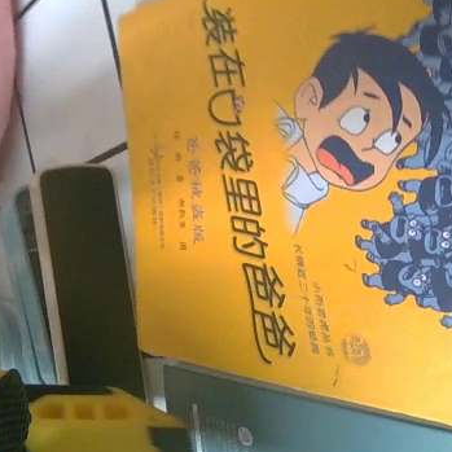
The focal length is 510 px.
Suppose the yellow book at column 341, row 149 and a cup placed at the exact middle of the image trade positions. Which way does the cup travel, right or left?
Right.
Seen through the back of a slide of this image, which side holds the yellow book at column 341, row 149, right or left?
Left.
